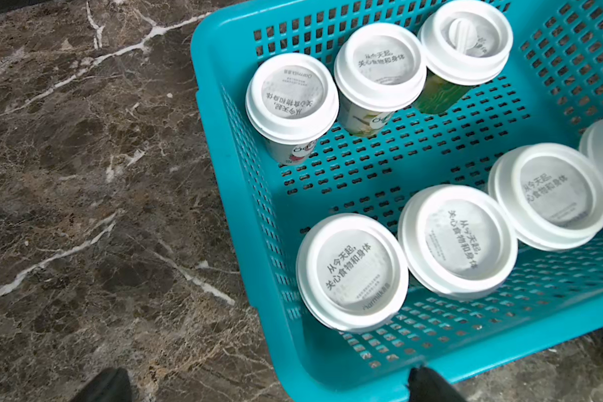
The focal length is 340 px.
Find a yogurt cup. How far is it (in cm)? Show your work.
Position in the image: (292, 92)
Edges: (267, 59), (316, 141)
Size in the image = sqrt((316 - 267)^2 + (141 - 59)^2) = 96 px
Actual size: about 7.2 cm
Distance = focal length * actual size / size in the image = 340 * 7.2 / 96 = 25.5 cm
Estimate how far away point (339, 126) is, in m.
0.33
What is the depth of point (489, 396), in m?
0.26
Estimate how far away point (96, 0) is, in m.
0.40
